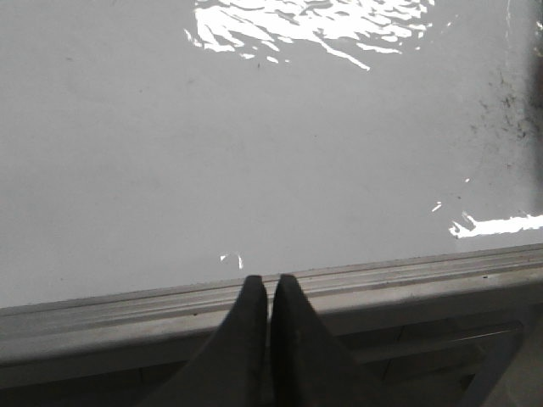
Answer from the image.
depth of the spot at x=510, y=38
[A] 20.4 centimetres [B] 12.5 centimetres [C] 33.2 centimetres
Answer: A
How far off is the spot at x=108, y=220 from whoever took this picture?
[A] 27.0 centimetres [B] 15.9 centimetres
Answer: B
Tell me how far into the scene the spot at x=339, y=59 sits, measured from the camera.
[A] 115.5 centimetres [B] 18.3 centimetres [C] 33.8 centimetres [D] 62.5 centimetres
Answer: B
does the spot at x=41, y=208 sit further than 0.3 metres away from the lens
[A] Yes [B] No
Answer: B
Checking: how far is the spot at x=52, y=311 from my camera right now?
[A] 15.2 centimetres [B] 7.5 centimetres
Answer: A
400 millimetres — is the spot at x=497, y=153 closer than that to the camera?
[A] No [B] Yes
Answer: B
